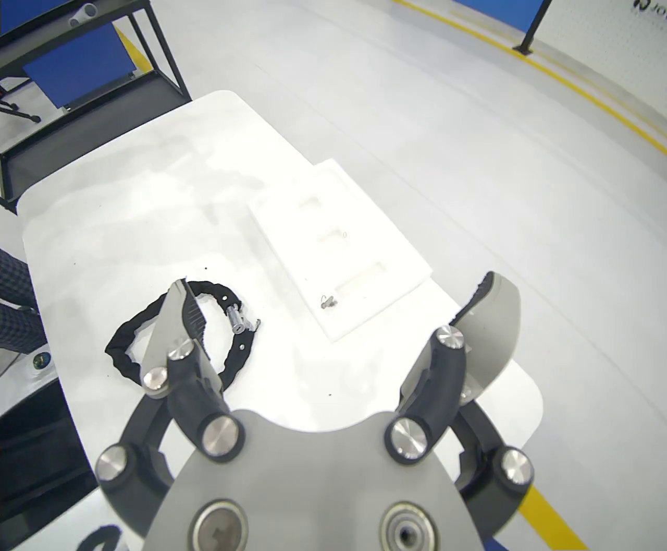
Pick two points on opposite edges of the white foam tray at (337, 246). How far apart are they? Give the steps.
Actual size ≈ 20.5 cm
Edge pixels: (287, 274), (382, 212)
Size in the image = √((382 − 287)² + (274 − 212)²) = 113 px
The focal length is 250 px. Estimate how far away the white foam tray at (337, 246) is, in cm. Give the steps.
Distance = focal length × actual size / size in the image = 250 × 20.5 / 113 = 45.4 cm
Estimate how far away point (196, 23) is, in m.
1.990
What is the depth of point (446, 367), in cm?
7.3
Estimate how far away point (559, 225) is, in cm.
119.2
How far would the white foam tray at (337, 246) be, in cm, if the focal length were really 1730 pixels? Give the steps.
Distance = focal length × actual size / size in the image = 1730 × 20.5 / 113 = 313.8 cm
